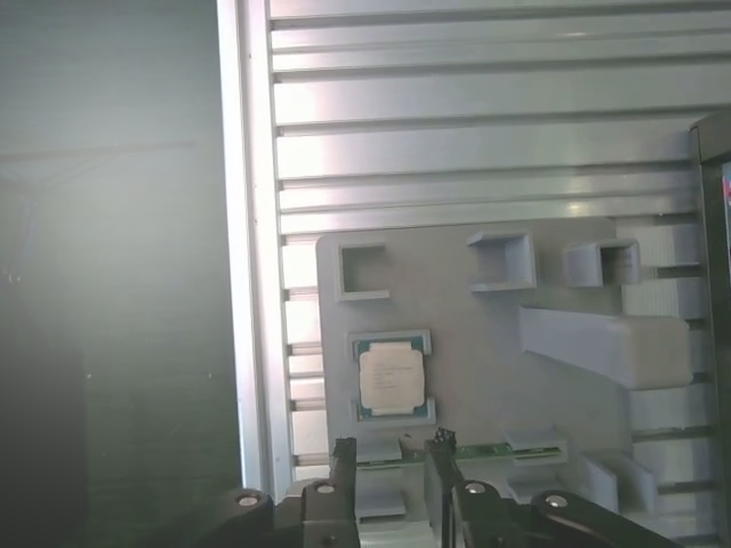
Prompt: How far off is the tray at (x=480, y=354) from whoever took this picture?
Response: around 0.322 m

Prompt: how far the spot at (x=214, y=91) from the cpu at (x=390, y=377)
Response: around 1.097 m

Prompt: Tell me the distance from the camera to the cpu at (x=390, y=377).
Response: around 0.305 m

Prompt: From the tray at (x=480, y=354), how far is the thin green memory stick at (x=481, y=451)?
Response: around 0.066 m

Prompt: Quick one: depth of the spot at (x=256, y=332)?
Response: around 0.327 m

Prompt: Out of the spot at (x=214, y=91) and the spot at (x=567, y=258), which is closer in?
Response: the spot at (x=567, y=258)

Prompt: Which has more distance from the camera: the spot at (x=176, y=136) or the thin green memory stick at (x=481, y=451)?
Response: the spot at (x=176, y=136)

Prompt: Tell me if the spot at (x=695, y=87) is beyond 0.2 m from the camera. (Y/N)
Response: Y

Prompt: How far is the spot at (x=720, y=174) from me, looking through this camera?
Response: around 0.315 m

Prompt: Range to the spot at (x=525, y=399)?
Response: around 0.323 m

